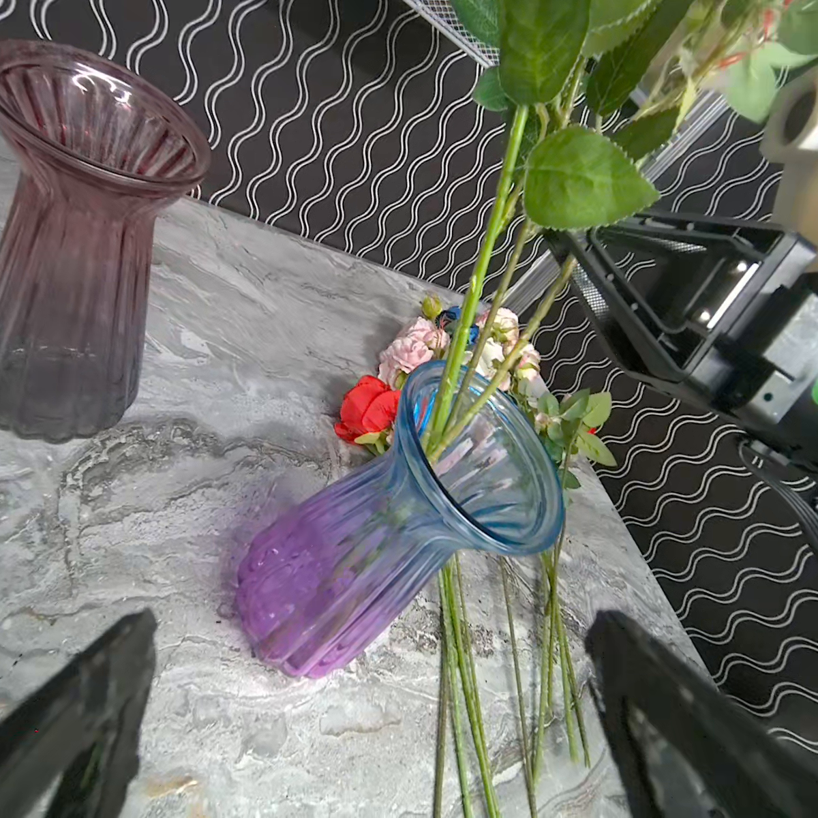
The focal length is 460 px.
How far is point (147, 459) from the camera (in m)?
0.35
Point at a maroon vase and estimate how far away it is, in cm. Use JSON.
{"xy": [112, 148], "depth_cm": 24.9}
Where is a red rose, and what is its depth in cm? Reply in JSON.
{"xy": [371, 401], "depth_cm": 47.3}
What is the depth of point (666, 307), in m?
0.20
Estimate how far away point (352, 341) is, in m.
0.59
